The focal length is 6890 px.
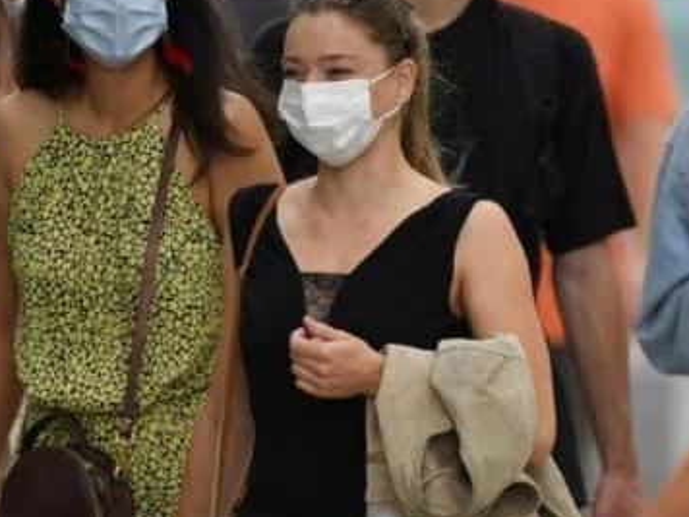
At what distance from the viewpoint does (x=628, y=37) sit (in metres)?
14.8

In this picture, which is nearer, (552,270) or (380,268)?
(380,268)

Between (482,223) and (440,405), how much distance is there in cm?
40

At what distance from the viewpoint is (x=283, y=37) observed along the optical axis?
11.6 meters

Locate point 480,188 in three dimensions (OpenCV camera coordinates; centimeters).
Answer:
(23, -12, 1157)

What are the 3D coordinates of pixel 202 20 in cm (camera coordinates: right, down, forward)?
(-23, -39, 1120)

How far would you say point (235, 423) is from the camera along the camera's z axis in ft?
34.4

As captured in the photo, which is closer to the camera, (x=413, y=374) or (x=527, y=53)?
(x=413, y=374)

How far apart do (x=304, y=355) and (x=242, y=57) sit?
1.50 metres

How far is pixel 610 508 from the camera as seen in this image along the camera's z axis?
1203cm

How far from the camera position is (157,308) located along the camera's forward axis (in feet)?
35.7

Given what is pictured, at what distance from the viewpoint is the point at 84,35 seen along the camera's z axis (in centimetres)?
1086

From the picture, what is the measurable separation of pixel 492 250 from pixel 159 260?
0.94 metres

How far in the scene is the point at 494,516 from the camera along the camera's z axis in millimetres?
10145

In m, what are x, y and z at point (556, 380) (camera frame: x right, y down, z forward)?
(0.37, 0.21, 12.04)

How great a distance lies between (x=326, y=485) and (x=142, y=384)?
0.90 m

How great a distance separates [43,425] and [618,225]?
1.30 m

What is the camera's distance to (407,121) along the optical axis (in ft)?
34.6

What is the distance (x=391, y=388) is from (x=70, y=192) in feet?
4.47

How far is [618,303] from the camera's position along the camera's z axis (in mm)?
12036
